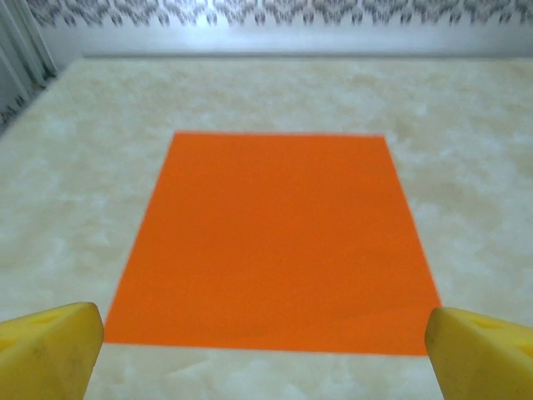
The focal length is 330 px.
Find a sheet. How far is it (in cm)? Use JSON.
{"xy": [279, 242], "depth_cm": 22.6}
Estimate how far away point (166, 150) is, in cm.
29.8
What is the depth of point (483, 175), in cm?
26.8
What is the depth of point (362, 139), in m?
0.303
